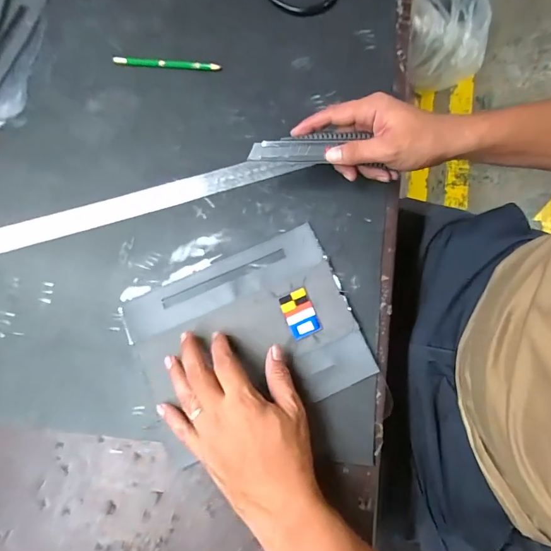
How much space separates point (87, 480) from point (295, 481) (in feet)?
0.706

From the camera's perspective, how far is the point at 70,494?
38.4 cm

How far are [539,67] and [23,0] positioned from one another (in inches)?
64.19

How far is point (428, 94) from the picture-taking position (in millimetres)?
1300

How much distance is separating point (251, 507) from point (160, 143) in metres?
0.400

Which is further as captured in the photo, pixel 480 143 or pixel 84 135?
pixel 84 135

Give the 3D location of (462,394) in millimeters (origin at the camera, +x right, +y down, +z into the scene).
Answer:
(221, 139, 425)

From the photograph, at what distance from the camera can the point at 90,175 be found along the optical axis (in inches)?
18.54

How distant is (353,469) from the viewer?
36.2 cm

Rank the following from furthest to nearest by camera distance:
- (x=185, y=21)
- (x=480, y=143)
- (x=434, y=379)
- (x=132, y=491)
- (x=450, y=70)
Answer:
(x=450, y=70)
(x=185, y=21)
(x=434, y=379)
(x=132, y=491)
(x=480, y=143)

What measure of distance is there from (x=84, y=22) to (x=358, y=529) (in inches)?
26.91

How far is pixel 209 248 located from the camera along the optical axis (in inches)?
16.74

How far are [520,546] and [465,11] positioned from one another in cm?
145.0

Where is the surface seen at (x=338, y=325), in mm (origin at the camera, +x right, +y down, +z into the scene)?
(67, 52, 386)

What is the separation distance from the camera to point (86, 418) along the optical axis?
1.303 ft

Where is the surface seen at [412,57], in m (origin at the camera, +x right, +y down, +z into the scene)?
(0.460, -0.731, 1.165)

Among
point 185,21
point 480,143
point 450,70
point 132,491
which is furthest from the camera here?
point 450,70

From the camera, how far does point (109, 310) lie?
41.9 centimetres

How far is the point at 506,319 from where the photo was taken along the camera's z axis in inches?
12.24

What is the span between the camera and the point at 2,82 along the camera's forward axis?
0.488 meters

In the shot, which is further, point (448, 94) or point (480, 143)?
point (448, 94)

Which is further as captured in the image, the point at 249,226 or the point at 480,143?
the point at 249,226

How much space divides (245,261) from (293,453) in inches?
7.83
